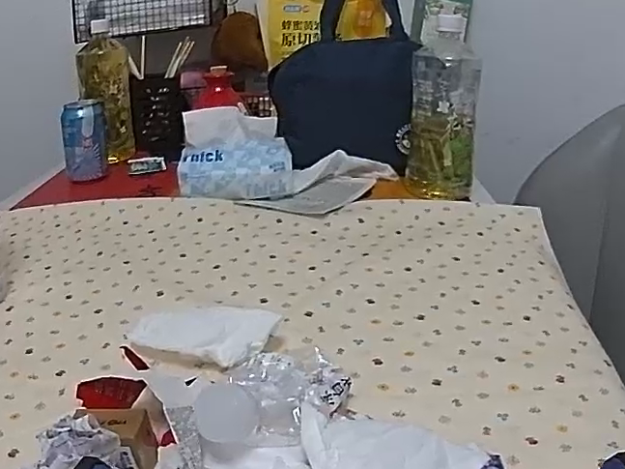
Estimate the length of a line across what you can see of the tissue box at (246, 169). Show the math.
Physical span ≈ 13.5 cm
Opposite edges: (178, 176), (291, 166)
Span in pixels = √((291 − 178)² + (176 − 166)²) = 113 px
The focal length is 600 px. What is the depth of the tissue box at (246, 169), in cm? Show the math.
Depth = focal length × physical span / span in pixels = 600 × 13.5 / 113 = 71.7 cm
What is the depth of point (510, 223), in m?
0.662
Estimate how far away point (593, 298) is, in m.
0.744
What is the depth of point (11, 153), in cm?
110.5
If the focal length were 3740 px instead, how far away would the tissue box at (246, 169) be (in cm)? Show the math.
Depth = focal length × physical span / span in pixels = 3740 × 13.5 / 113 = 446.8 cm
